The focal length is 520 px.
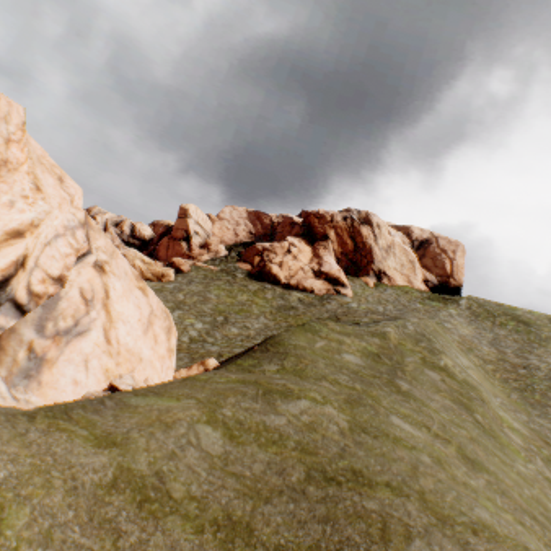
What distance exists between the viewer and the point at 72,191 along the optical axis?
15.6 meters

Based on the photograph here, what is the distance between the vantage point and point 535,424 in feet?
97.5

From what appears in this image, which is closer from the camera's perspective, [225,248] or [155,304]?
[155,304]

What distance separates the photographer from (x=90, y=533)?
9.92 metres

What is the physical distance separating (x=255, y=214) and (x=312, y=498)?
2717 inches

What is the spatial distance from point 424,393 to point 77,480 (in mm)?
16834

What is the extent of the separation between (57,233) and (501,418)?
2219 centimetres

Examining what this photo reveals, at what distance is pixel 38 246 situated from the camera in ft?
44.1

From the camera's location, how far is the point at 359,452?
14425mm

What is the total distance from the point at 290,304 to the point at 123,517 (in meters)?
46.2

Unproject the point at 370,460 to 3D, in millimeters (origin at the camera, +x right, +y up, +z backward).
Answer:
(2489, -4706, -14057)

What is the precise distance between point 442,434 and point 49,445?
42.5 feet

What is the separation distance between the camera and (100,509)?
10460 millimetres

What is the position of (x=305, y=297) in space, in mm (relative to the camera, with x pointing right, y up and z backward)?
(3494, -2263, -59862)

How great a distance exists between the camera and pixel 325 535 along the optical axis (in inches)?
423

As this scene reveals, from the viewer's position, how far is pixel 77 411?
44.6ft

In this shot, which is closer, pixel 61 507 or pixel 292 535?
pixel 61 507

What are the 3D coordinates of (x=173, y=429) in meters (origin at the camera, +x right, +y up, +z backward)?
(-2.49, -3.71, -13.45)

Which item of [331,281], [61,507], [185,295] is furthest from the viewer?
[331,281]

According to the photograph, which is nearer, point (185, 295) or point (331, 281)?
point (185, 295)

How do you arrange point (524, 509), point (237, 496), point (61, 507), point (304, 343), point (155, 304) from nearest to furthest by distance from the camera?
point (61, 507) → point (237, 496) → point (524, 509) → point (155, 304) → point (304, 343)

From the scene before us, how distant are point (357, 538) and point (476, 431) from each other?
13210mm

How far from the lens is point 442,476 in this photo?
14.2 metres
